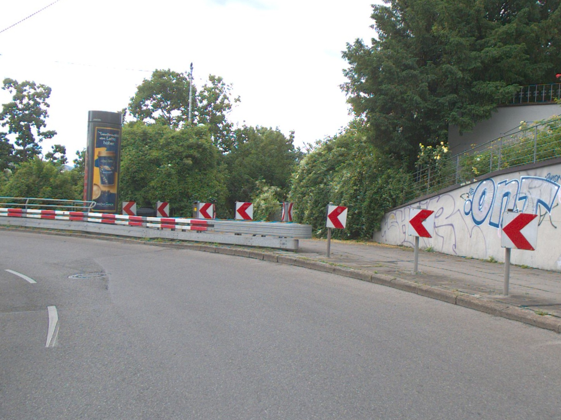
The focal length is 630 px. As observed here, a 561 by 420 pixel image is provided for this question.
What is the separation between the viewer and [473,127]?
1928 cm

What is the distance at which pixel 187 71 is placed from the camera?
44199 mm

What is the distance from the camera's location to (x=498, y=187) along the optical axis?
14948 mm

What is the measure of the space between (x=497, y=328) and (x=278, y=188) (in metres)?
29.1

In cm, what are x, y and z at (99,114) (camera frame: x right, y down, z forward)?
(-770, -388, 2735)

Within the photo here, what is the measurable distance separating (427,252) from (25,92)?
102 ft

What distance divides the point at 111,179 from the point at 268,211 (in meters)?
7.90

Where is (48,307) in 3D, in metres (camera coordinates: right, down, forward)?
(-3.55, 1.43, 9.92)

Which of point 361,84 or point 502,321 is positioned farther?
point 361,84

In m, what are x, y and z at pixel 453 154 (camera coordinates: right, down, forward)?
(5.65, -1.72, 20.19)

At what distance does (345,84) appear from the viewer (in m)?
20.4

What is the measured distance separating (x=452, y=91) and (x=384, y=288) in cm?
1057

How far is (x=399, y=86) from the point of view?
18.3 meters

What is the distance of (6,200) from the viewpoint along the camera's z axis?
1303 inches

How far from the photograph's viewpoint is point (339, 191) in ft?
70.2

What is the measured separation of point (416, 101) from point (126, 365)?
1360 centimetres

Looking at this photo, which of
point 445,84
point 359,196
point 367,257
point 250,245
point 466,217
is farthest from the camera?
point 359,196

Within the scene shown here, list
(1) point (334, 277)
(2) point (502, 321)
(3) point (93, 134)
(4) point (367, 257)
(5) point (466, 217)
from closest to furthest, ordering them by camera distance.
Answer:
(2) point (502, 321) → (1) point (334, 277) → (4) point (367, 257) → (5) point (466, 217) → (3) point (93, 134)

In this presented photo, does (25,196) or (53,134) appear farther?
(53,134)

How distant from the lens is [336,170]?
2308 centimetres

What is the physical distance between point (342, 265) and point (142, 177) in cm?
2192

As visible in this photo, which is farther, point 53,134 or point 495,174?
point 53,134

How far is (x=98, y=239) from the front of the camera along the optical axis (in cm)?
2298
